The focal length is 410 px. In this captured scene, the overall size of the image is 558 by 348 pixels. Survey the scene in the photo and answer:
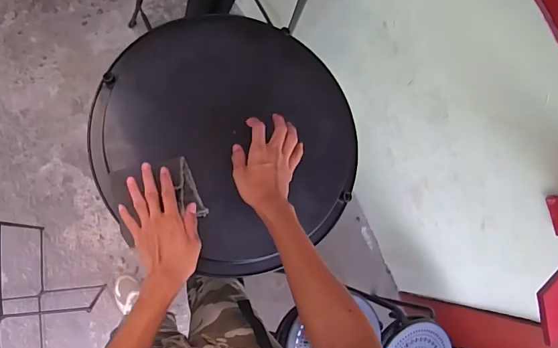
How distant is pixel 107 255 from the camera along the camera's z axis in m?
1.259

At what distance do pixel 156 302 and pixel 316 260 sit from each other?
0.200 metres

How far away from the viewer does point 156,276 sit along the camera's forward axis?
0.501 m

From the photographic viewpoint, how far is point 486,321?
119.6 centimetres

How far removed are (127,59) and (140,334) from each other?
45.5 centimetres

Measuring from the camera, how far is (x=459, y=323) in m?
1.314

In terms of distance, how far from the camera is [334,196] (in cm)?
70.7

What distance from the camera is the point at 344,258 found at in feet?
5.117

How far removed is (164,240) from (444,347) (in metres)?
0.956

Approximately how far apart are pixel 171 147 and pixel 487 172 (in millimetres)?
769

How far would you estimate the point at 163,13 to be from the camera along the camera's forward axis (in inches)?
57.64

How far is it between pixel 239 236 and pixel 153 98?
0.262 meters

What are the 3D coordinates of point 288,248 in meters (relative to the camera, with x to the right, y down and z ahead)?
(0.012, 0.090, 0.500)

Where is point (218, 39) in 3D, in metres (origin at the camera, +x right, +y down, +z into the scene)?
(-0.092, -0.233, 0.680)

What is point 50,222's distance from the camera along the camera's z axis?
3.947 feet

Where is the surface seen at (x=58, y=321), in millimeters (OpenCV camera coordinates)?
(-716, 471, 1147)

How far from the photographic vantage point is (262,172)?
22.81 inches

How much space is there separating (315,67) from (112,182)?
41.5cm
